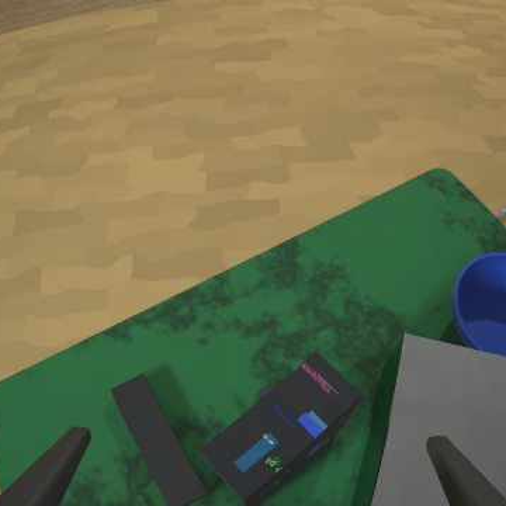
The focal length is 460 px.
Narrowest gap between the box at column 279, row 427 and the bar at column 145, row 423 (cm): 1.2 cm
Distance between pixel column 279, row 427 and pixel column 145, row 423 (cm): 12.5 cm
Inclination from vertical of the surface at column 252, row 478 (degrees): 90 deg
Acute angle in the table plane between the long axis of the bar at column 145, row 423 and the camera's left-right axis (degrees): 59 deg
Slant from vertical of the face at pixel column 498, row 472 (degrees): 90 deg
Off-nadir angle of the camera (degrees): 34 deg
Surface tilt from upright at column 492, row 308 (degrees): 90 deg
